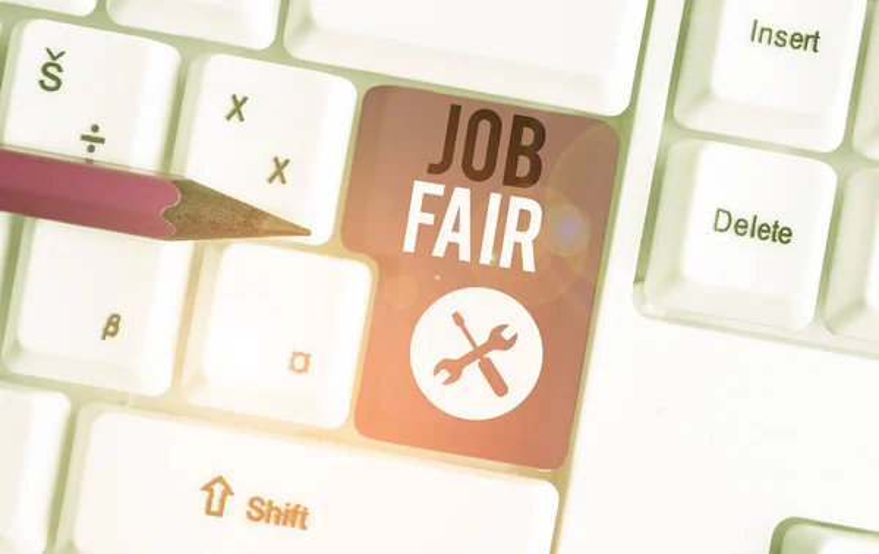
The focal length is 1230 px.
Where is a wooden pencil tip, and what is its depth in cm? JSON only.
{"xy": [221, 217], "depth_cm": 13.3}
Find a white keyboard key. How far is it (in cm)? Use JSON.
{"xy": [268, 137], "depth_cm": 13.6}
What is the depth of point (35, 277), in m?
0.135
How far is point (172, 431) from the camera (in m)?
0.137
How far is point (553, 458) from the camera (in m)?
0.139
